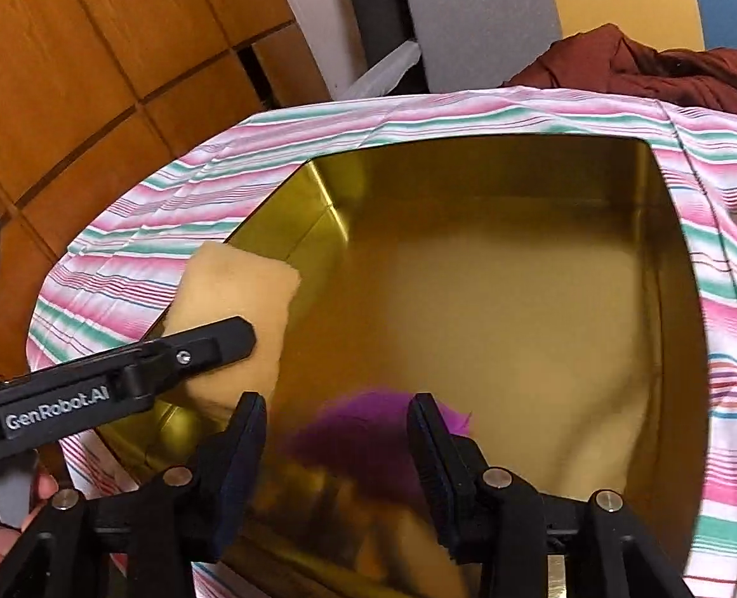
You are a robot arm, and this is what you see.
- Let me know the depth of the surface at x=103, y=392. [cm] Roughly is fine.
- 9 cm
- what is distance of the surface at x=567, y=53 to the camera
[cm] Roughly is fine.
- 44 cm
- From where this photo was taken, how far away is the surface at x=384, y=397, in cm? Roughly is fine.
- 19 cm
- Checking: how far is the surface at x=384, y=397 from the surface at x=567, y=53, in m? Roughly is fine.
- 0.56 m
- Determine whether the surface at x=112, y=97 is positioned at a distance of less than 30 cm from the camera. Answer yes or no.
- No
